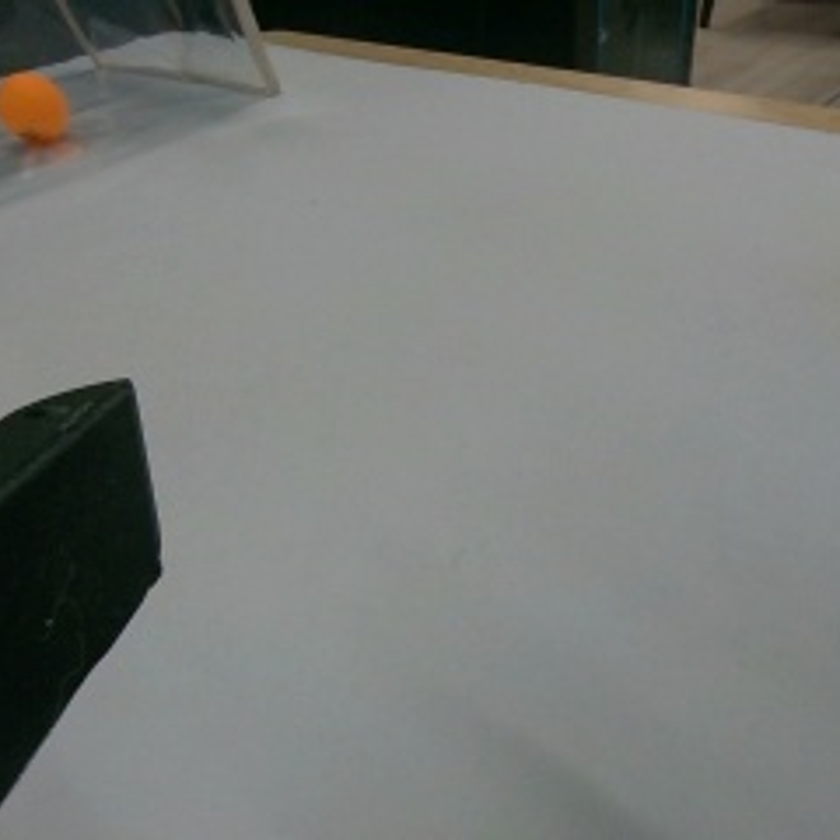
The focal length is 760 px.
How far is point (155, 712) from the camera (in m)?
0.167
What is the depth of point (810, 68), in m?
2.363
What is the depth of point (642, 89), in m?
0.535
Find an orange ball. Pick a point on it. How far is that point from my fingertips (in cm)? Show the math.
Where the fingertips would meet: at (535, 463), depth ≈ 11.2 cm
Orange ball: at (29, 103), depth ≈ 46.9 cm
Ahead = object depth − fingertip depth = 46.9 − 11.2 = 35.7 cm
Right of the fingertips ≈ -28.5 cm
Down from the fingertips ≈ -20.3 cm
Total distance = √(ahead² + right² + down²) = √(35.7² + (-28.5)² + (-20.3)²) = 50.0 cm
